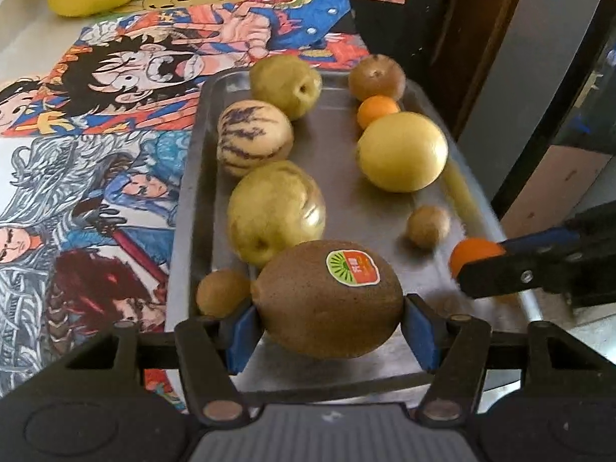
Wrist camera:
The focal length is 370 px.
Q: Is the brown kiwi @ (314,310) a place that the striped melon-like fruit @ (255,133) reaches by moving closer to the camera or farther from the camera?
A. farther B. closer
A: B
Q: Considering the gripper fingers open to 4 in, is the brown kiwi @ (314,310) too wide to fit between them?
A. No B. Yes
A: A
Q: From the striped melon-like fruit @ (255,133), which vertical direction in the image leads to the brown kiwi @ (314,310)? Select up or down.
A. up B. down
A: B
